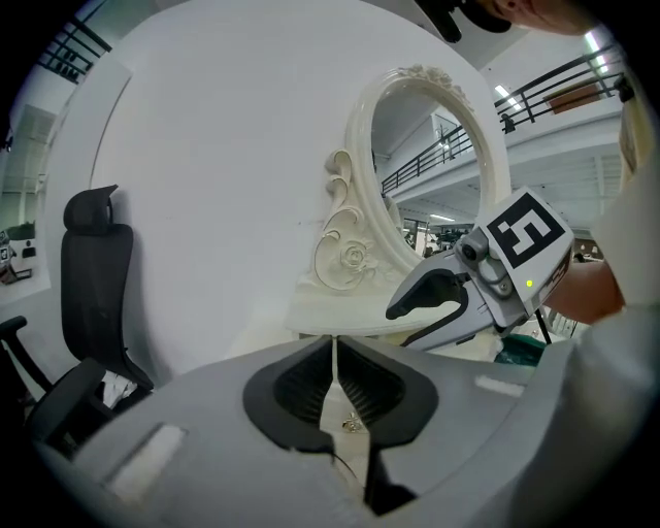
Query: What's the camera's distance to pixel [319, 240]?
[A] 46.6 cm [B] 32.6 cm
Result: [B]
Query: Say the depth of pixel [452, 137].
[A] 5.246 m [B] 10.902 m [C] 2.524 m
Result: [C]
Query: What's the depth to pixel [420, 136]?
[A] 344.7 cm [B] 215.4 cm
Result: [A]
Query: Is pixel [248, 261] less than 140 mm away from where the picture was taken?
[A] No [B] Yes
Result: [A]
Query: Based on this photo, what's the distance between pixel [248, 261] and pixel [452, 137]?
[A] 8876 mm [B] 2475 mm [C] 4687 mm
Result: [C]
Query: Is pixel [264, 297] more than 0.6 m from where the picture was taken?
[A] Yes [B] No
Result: [B]
